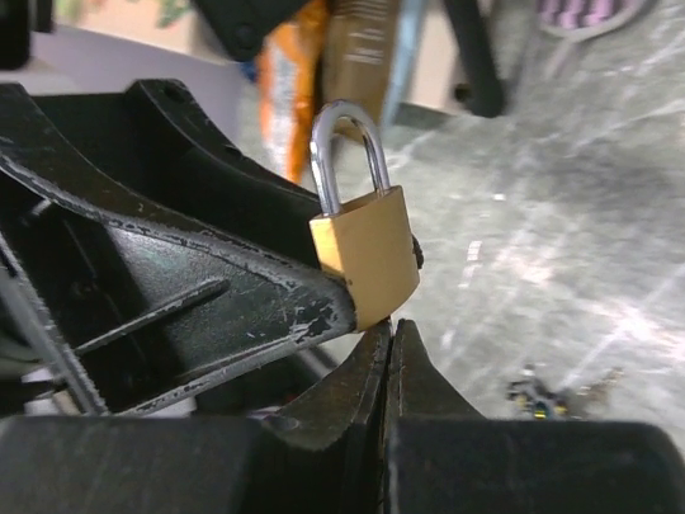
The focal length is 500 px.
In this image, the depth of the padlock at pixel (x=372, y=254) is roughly 13 centimetres.
